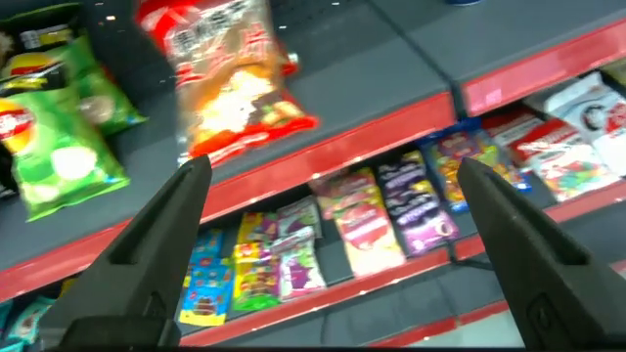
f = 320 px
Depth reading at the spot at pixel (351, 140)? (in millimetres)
380 mm
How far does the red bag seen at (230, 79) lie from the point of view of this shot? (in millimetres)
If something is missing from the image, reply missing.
389 mm
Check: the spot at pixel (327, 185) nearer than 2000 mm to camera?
yep
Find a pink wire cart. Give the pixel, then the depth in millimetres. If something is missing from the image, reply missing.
missing
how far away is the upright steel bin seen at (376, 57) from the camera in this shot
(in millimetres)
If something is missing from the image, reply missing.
missing
